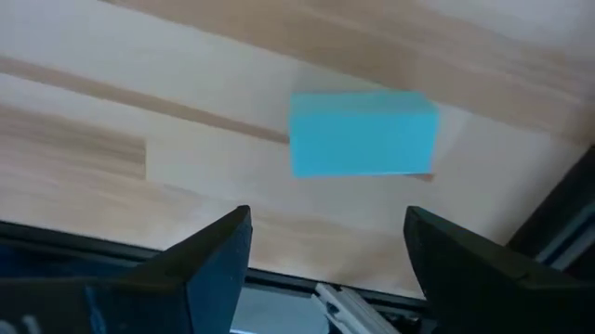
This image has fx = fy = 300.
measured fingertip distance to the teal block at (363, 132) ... 3.6 cm
